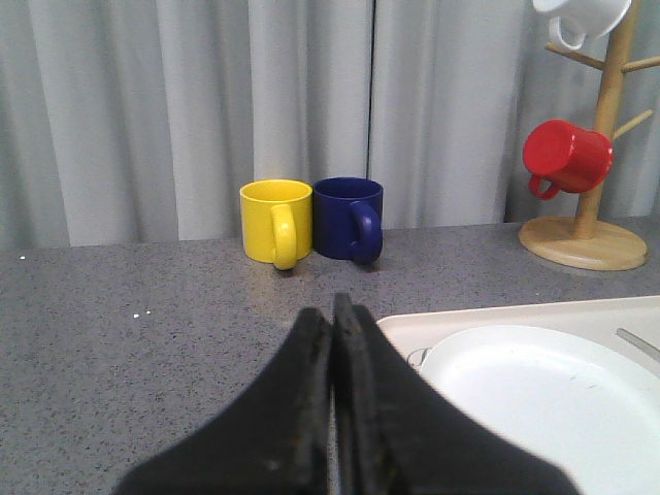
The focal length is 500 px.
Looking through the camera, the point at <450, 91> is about 657 millimetres away.
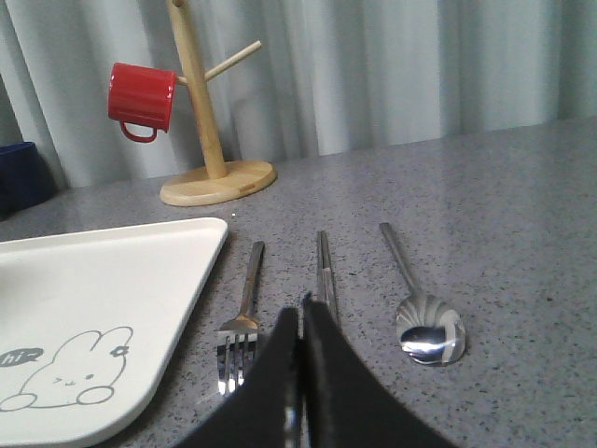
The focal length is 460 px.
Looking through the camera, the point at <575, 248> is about 327 millimetres away.
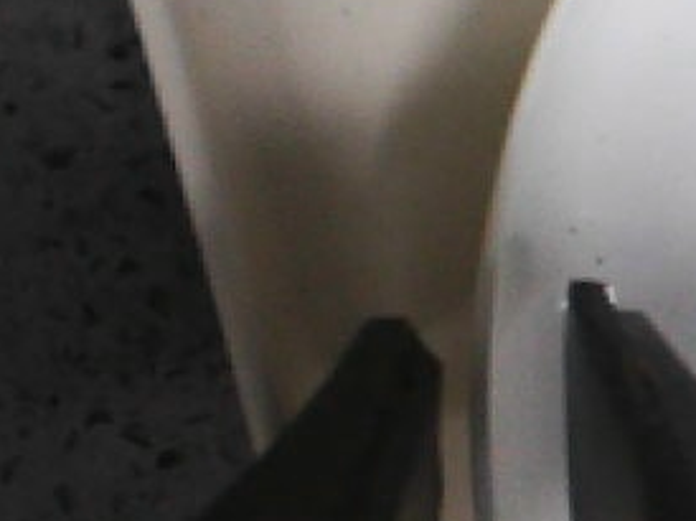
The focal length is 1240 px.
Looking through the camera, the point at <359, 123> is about 134 millimetres away.
